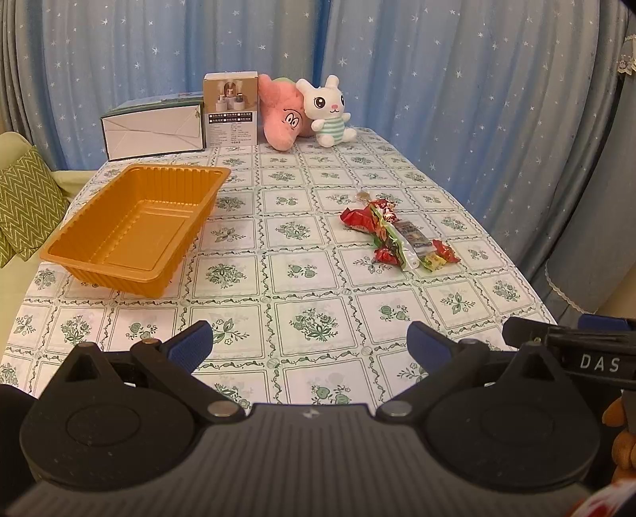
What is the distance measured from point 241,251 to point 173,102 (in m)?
0.492

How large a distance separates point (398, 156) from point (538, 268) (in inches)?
41.10

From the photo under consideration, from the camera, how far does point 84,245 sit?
1.170 feet

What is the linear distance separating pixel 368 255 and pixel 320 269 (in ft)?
0.261

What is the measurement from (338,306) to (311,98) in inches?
21.47

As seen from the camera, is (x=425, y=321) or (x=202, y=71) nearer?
(x=425, y=321)

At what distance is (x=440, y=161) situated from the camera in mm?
1012

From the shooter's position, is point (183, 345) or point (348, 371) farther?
point (348, 371)

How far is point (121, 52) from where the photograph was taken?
74.9 centimetres

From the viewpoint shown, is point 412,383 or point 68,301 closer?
point 412,383

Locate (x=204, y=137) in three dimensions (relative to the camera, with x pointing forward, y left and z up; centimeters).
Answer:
(66.8, 26.5, 28.5)

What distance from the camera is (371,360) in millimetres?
301

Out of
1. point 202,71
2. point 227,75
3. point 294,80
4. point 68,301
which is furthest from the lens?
point 202,71

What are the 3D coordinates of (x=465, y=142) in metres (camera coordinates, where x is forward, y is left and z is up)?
(0.953, -0.582, 0.408)

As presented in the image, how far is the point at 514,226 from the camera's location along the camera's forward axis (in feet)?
3.624

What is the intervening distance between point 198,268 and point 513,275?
500 millimetres

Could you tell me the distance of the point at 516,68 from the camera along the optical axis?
0.732 m

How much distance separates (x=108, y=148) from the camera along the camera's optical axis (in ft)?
1.984

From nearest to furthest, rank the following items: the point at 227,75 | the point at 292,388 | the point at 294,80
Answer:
the point at 292,388, the point at 227,75, the point at 294,80

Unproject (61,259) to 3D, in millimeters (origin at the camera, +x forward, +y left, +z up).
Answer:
(278, 314, -9)

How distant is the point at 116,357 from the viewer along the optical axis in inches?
3.11

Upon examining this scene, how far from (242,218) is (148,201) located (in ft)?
0.645

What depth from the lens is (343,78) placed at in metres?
0.814
